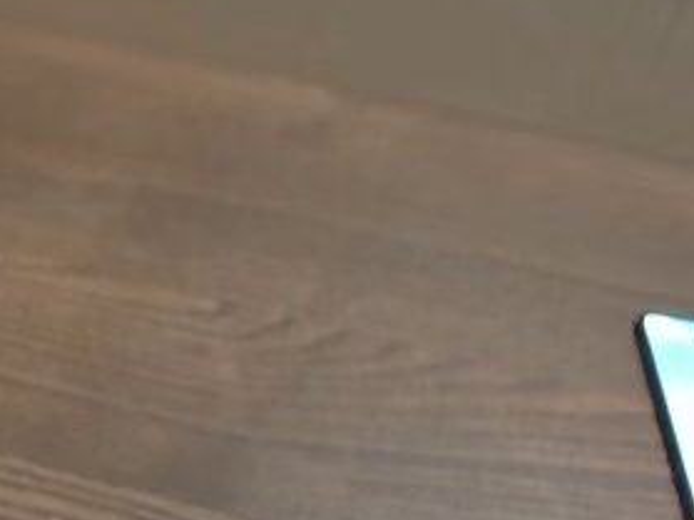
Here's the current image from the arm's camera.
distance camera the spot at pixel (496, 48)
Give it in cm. Estimated at 58.5 cm.
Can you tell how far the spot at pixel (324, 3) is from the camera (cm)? Estimated at 57.7 cm.
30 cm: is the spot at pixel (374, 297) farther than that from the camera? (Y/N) Y.
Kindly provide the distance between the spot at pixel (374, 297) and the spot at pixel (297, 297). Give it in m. I'd say 0.044 m.
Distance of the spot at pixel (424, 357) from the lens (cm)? Roughly 43.1 cm from the viewpoint.
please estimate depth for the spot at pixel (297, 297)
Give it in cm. Roughly 44.7 cm.
